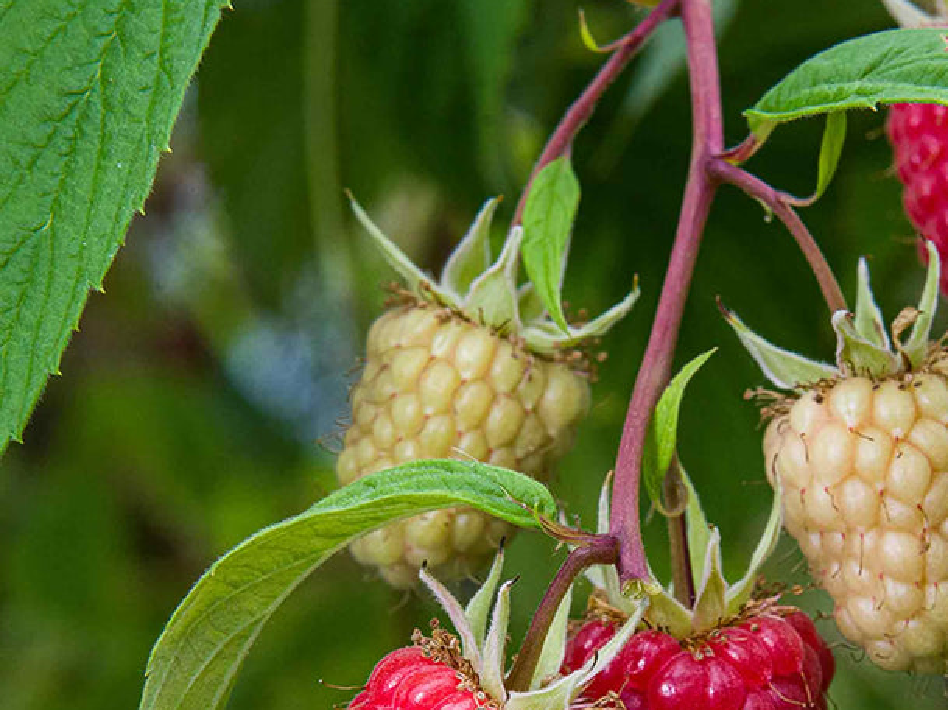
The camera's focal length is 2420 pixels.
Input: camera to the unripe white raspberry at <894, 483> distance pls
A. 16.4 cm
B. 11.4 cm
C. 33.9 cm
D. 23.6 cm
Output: A
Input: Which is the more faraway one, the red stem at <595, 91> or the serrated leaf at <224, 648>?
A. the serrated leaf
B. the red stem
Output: B
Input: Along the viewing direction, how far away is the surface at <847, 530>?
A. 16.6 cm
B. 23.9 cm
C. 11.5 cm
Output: A
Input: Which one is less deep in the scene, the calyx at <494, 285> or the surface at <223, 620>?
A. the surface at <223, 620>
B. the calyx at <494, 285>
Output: A
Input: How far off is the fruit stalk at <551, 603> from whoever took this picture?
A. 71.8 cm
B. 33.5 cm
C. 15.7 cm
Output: C
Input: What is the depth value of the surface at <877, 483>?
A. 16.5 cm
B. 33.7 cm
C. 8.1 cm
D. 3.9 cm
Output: A
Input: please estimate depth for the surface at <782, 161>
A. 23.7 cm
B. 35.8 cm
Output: A
